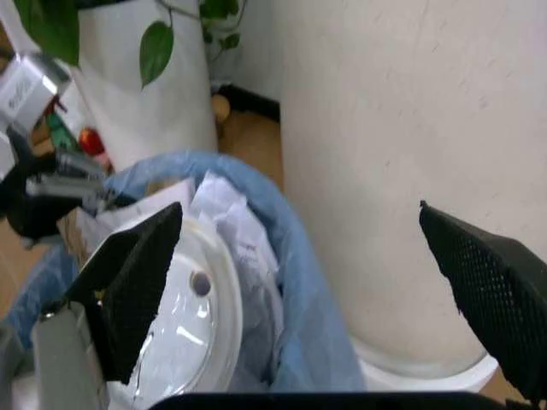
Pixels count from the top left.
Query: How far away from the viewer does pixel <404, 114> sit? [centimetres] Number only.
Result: 21.6
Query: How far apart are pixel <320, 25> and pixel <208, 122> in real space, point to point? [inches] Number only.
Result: 26.4
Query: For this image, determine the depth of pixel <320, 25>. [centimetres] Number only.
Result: 23.7
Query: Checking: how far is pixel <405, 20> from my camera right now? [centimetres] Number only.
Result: 18.8
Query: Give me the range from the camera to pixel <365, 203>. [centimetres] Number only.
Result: 27.6
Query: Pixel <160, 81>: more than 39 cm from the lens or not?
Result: yes
